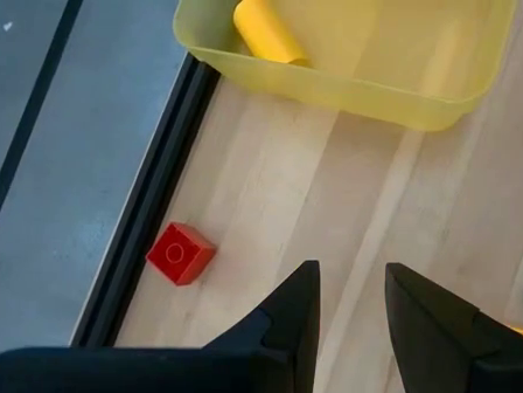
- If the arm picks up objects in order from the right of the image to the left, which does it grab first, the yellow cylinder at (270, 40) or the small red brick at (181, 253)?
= the yellow cylinder
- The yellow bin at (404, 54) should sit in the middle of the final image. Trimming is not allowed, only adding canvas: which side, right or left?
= right
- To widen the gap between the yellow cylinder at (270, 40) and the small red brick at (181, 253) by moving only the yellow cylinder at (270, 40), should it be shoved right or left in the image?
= right
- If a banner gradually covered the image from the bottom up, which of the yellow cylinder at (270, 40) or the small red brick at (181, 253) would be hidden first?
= the small red brick
